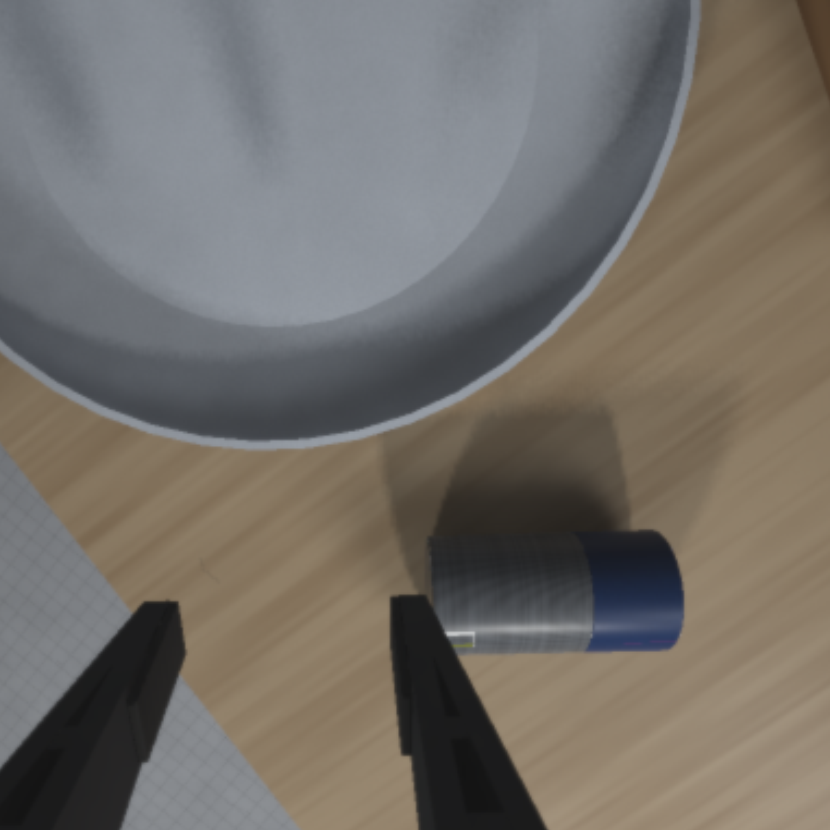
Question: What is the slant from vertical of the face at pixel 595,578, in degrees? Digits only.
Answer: 63

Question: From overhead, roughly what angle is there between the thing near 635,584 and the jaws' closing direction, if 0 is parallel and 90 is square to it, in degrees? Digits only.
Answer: 1

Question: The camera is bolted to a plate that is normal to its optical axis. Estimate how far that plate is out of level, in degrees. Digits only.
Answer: 3

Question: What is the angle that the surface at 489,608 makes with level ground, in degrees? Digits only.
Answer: 2

